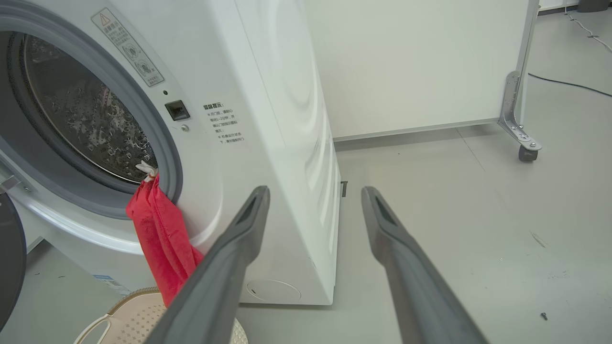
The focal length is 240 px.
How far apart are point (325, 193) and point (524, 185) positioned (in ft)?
1.821

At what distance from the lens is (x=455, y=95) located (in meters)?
0.738

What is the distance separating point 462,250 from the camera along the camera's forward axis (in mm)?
517

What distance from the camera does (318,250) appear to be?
402 millimetres

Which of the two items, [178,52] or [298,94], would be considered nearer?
[178,52]

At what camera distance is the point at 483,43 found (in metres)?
0.632

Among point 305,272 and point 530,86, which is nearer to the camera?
point 305,272

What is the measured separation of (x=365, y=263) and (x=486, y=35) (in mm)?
691

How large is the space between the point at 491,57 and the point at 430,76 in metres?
0.164

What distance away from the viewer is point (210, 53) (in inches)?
7.73

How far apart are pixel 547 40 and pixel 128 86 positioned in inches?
88.28

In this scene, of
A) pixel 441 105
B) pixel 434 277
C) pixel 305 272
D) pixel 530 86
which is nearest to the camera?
pixel 434 277

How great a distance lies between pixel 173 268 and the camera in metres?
0.369

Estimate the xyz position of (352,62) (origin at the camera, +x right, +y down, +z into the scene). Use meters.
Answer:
(0.146, -0.340, 0.723)

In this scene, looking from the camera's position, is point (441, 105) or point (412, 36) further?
point (441, 105)

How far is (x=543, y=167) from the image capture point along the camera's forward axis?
25.20 inches

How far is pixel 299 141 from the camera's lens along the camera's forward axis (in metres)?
0.359

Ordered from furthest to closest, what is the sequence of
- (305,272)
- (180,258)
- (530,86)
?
(530,86), (305,272), (180,258)

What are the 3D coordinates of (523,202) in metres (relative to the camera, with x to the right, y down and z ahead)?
(0.547, 0.074, 0.571)

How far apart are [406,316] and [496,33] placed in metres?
0.849

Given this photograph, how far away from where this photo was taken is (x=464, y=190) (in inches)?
25.60

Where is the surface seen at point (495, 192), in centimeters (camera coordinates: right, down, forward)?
(50.9, 5.3, 61.6)

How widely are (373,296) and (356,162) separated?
1.608 feet
